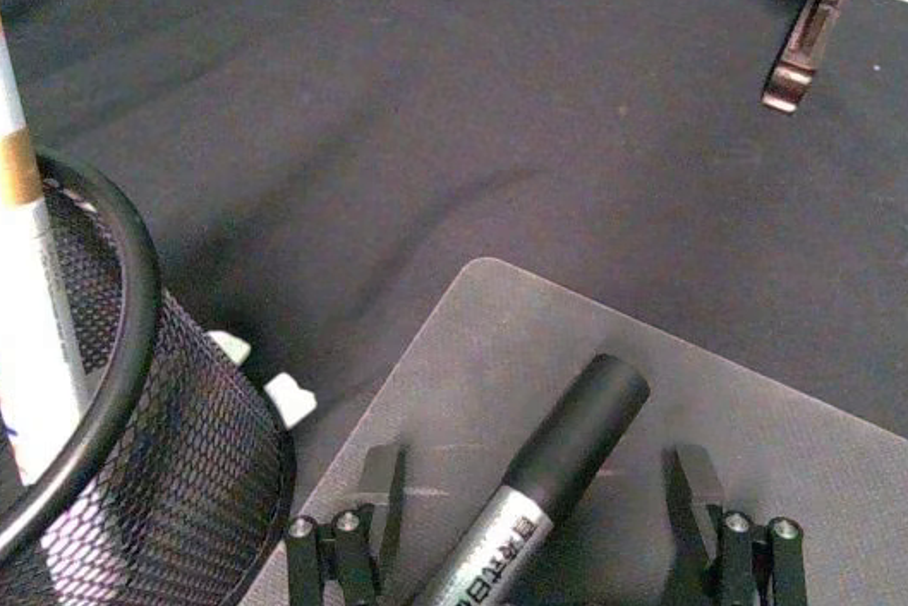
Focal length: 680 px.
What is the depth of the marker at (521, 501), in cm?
16.8
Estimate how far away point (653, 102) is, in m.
0.27
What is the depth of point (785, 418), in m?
0.20
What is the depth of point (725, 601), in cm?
12.4
